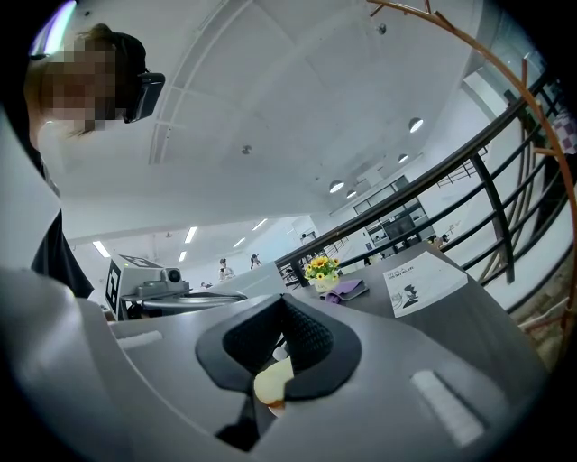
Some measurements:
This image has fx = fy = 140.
Comparing the surface at [303, 124] with the surface at [255, 315], the object at greater depth is the surface at [303, 124].
For the surface at [260, 147] versus the surface at [275, 271], closer to the camera is the surface at [275, 271].
The surface at [410, 249] has a depth from the camera of 1.6 ft.
distance from the surface at [260, 147] to the surface at [401, 150] is roughly 18.4 ft
The depth of the surface at [401, 150] is 13.3 ft.
By my estimate, the surface at [307, 193] is 16.8 ft from the camera.
